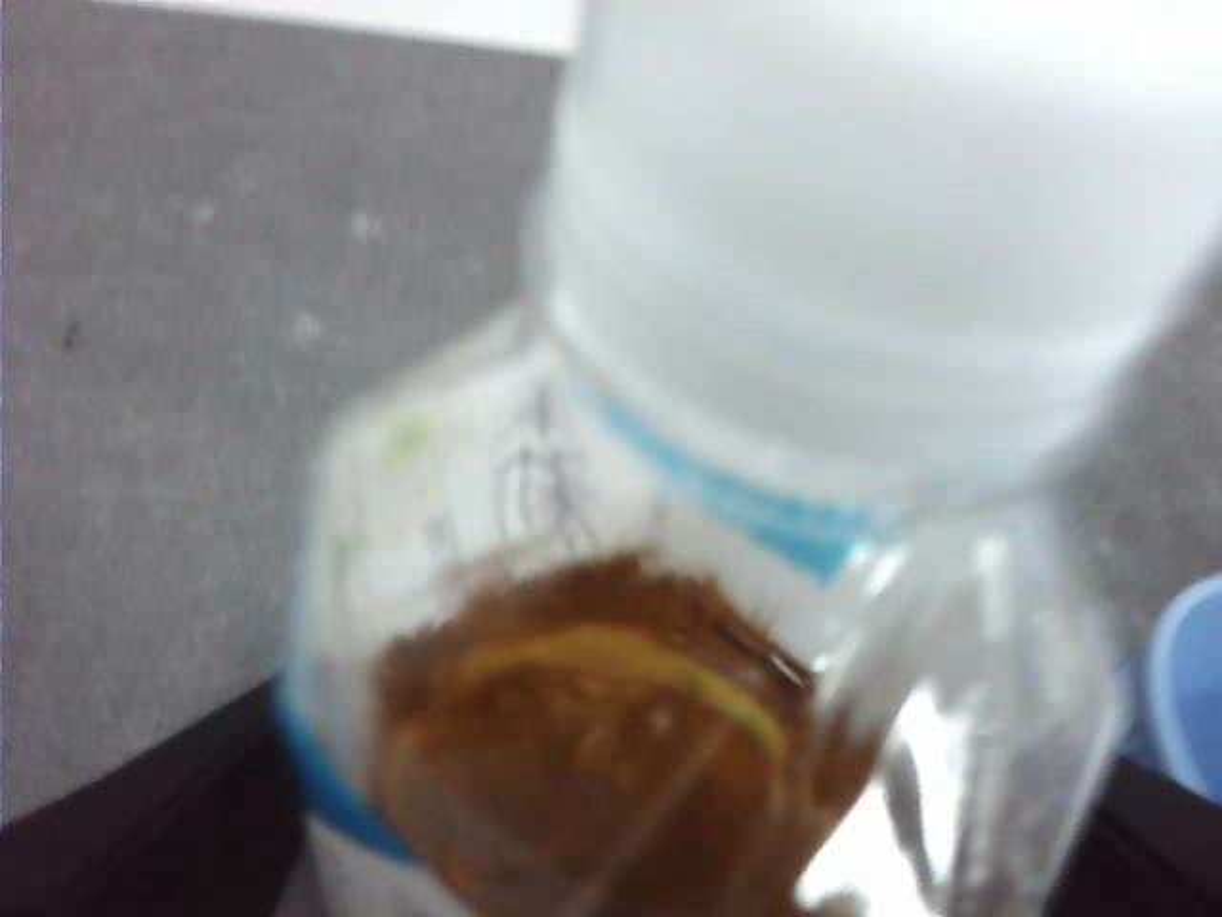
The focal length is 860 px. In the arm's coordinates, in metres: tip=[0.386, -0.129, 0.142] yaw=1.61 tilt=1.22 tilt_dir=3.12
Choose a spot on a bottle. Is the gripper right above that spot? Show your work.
Bottle: pixel (629, 726)
Where the gripper would land: (591, 818)
Offset right in the picture ~ 0.008 m
Offset up in the picture ~ 0.025 m
Picture right, in the arm's axes = (cos(yaw), sin(yaw)) = (cos(1.61), sin(1.61)) = (-0.039, 0.999)
Picture up, in the arm's axes = (-sin(yaw), cos(yaw)) = (-0.999, -0.039)
Move = offset right * picture right + offset up * picture up = 0.008 * (-0.039, 0.999) + 0.025 * (-0.999, -0.039) = (-0.025, 0.007) m
Target = tip + move = (0.386, -0.129) + (-0.025, 0.007) = (0.361, -0.122) m
Distance to move = sqrt((-0.025)**2 + 0.007**2) = 0.026 m
Lined up (within 0.02 m)? 0.026 >= 0.02, so no
